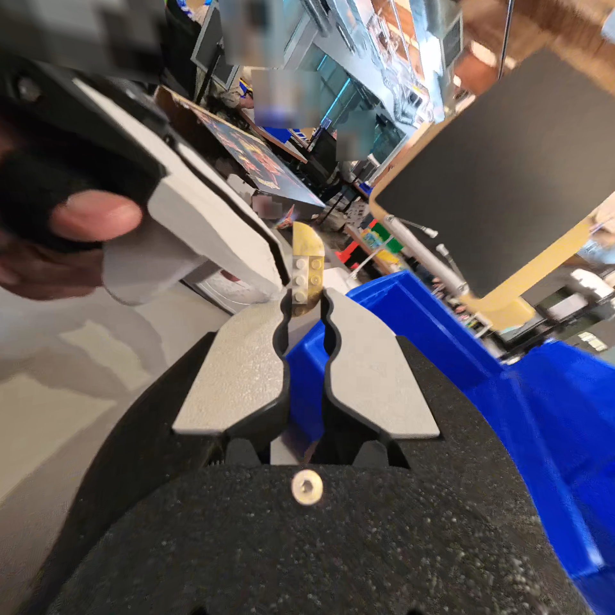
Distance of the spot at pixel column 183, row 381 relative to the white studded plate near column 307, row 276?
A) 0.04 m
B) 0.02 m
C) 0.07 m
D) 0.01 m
C) 0.07 m

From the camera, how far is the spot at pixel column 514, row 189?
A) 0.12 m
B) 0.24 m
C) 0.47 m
C) 0.47 m

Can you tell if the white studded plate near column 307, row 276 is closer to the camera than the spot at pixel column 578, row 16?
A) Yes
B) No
A) Yes

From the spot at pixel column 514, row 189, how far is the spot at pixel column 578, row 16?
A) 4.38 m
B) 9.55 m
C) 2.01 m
A) 4.38 m

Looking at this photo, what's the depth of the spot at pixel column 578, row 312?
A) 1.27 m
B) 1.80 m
A) 1.27 m

